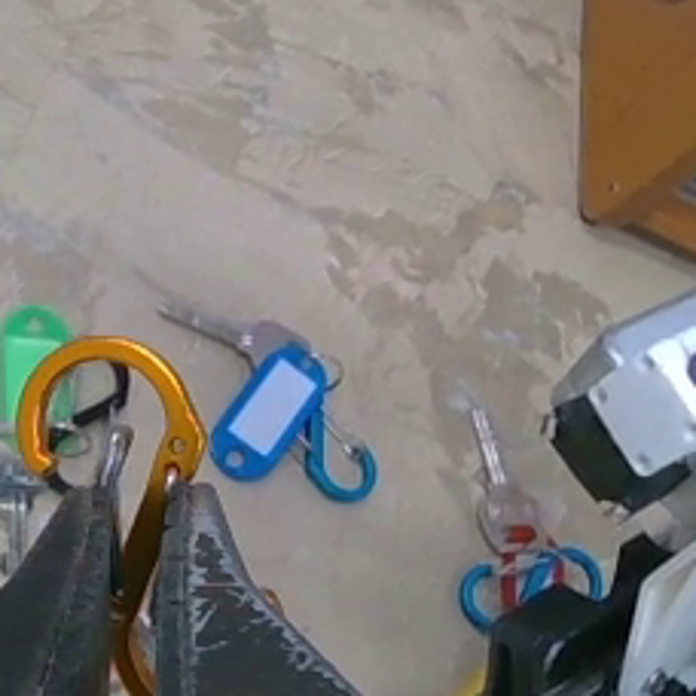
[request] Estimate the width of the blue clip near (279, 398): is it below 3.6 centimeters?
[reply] Yes.
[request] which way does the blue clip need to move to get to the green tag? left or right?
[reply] Left.
